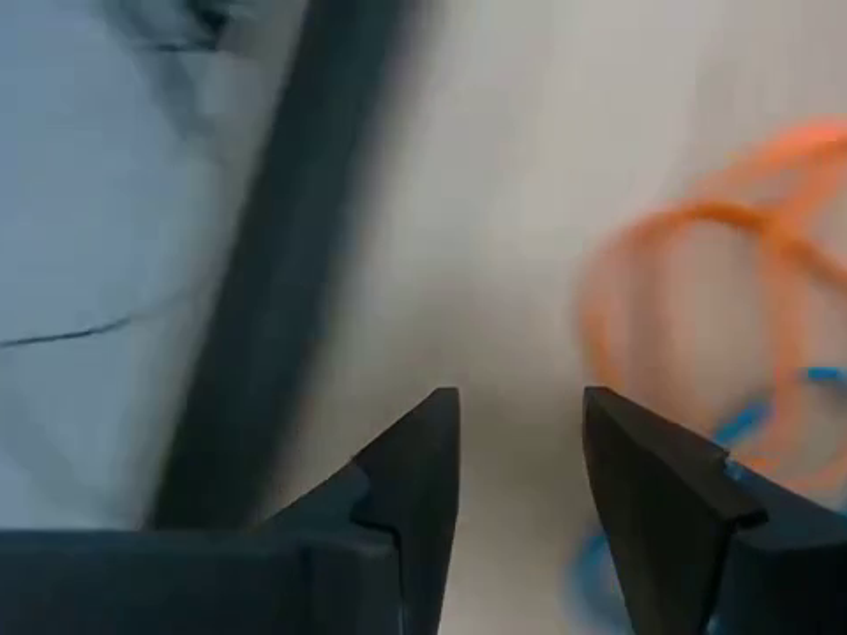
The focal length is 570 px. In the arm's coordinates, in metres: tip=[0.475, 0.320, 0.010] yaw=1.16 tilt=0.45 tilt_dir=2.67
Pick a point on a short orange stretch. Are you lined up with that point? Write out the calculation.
Short orange stretch: pixel (819, 149)
Spot straight below the gripper: (526, 422)
Gap right in the picture ≈ 0.060 m
Gap up in the picture ≈ 0.055 m
Picture right, in the arm's axes = (cos(yaw), sin(yaw)) = (cos(1.16), sin(1.16)) = (0.399, 0.917)
Picture up, in the arm's axes = (-sin(yaw), cos(yaw)) = (-0.917, 0.399)
Move = gap right × picture right + gap up × picture up = 0.060 × (0.399, 0.917) + 0.055 × (-0.917, 0.399) = (-0.026, 0.077) m
Goal = tip + move = (0.475, 0.320) + (-0.026, 0.077) = (0.449, 0.397) m
Length of the move = √((-0.026)² + 0.077²) = 0.081 m
Lined up (within 0.02 m)? 0.081 ≥ 0.02, so no
